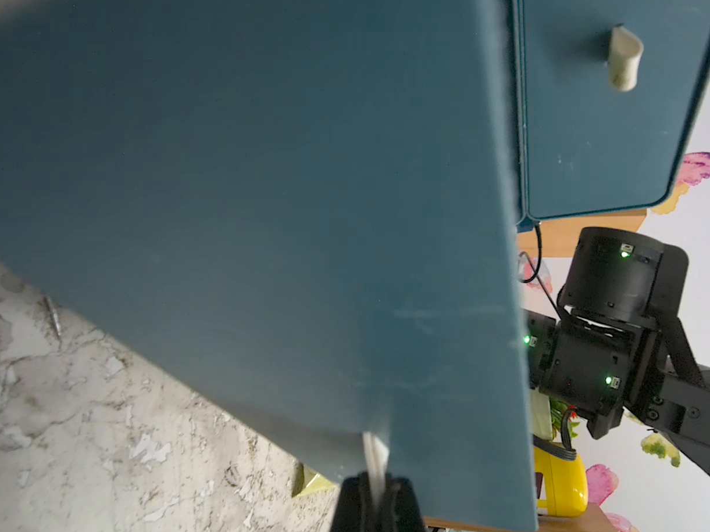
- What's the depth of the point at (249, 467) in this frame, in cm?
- Around 20.7 centimetres.
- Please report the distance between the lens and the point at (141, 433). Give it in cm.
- The depth is 15.4 centimetres.
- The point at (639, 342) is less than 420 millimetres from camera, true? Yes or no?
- Yes
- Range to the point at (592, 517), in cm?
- Its depth is about 42.5 centimetres.
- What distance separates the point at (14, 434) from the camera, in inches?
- Close to 4.6 inches.
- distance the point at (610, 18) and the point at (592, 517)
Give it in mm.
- Around 483 millimetres.
